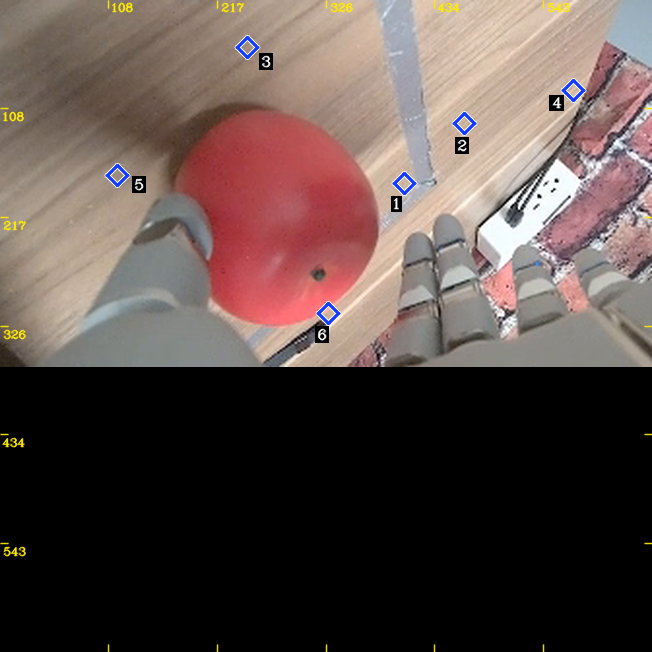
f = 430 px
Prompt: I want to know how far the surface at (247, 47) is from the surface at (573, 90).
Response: 366 millimetres.

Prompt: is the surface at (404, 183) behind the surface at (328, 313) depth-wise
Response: No.

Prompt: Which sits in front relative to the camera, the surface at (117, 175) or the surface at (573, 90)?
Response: The surface at (117, 175).

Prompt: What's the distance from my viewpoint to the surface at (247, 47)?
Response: 171 millimetres.

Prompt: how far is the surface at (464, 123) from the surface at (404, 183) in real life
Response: 61 millimetres.

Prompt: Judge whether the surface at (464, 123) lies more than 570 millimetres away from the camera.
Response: No.

